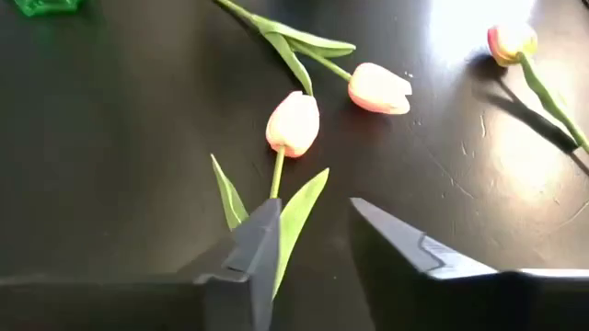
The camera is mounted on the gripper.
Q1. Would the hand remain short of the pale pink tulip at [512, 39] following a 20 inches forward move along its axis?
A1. nope

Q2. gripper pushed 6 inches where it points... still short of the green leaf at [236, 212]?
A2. nope

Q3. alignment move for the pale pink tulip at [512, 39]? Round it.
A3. right 8 inches, then up 3 inches

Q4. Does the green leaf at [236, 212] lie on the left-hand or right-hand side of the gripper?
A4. left

